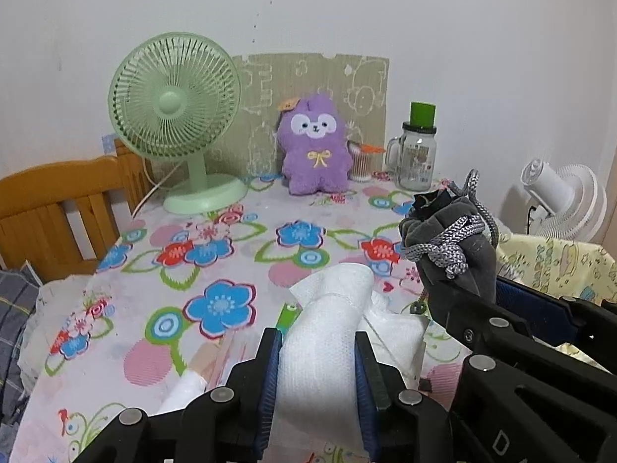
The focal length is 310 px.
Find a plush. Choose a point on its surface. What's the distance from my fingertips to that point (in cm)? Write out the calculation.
Where the fingertips would meet: at (312, 338), depth: about 13.1 cm
Plush: at (310, 132), depth: about 56.3 cm
Forward = object depth - fingertip depth = 56.3 - 13.1 = 43.2 cm
Right of the fingertips: about -0.4 cm
Down from the fingertips: about -28.1 cm
Total distance = sqrt(forward^2 + right^2 + down^2) = sqrt(43.2^2 + (-0.4)^2 + (-28.1)^2) = 51.5 cm
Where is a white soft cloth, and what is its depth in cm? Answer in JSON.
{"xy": [60, 296], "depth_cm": 46.3}
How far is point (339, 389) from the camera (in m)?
0.10
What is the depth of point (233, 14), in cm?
48.0
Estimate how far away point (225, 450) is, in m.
0.07
